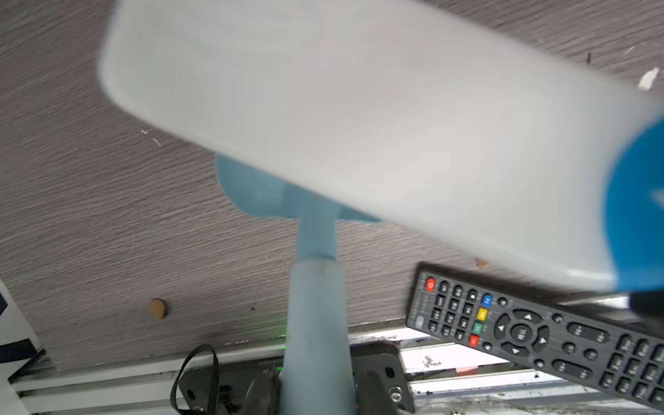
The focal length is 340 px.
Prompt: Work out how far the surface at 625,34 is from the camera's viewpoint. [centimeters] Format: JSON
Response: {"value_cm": 18}

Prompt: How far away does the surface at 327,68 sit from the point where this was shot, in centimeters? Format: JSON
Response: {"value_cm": 6}

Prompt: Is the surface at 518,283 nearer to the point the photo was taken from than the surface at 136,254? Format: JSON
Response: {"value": true}

